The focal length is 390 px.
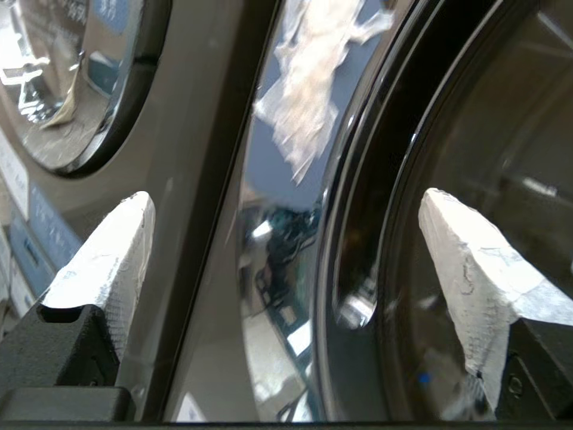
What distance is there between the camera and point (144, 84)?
1.163 ft

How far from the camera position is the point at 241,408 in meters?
0.303

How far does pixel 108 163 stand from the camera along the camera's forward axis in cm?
39.7

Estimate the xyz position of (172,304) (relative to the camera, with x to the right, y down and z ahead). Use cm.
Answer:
(-13.1, 10.2, 43.6)

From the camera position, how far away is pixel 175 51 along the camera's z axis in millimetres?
319

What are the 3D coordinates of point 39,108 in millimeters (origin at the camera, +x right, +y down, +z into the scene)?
(-352, -151, 527)

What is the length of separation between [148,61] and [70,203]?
0.232 metres

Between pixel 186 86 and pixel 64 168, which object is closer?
pixel 186 86

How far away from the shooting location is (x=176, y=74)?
325 mm

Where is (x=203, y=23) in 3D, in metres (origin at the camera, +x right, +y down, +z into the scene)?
(-0.067, -0.153, 0.307)

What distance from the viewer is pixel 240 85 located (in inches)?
13.18

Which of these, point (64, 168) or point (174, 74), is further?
point (64, 168)

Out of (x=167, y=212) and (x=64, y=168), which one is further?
(x=64, y=168)

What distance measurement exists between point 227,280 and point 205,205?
0.112 meters

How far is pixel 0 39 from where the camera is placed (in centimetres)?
57.8

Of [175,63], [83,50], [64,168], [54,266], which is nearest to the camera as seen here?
[175,63]

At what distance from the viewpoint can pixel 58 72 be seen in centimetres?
49.4

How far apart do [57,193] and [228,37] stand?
1.106 feet

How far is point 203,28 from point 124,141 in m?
0.150

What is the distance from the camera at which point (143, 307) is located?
429 mm

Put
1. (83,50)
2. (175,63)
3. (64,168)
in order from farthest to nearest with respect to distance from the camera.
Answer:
(64,168)
(83,50)
(175,63)

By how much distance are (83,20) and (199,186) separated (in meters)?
0.234

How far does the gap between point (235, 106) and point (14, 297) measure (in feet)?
2.357
